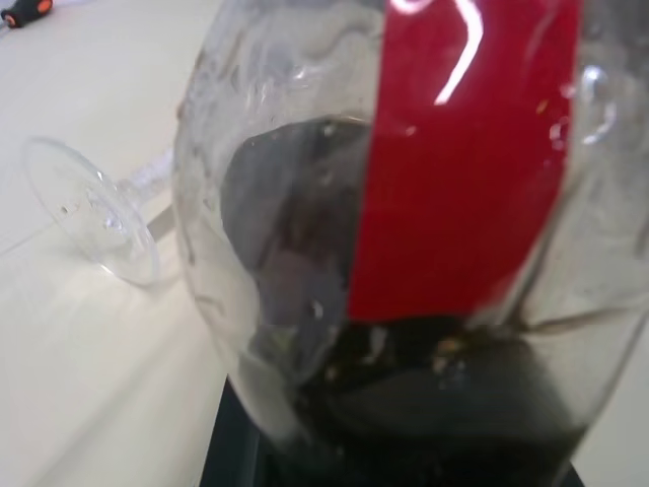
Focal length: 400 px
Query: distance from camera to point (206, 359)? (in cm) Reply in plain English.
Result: That's 15.4 cm.
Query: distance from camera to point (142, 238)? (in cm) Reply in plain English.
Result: That's 17.4 cm.
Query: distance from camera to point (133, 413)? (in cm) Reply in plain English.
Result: That's 13.8 cm.
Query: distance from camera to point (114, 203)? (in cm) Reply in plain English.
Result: That's 15.4 cm.
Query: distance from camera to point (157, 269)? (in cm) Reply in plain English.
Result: That's 18.8 cm.
